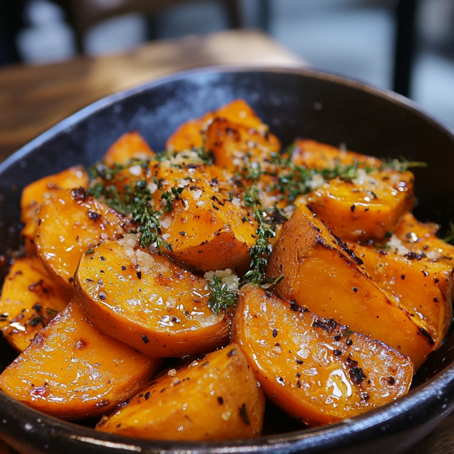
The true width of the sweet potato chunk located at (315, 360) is 3.1 cm.
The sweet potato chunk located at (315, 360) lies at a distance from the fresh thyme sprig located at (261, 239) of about 4.5 cm.
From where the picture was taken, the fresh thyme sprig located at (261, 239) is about 24.5 cm away.
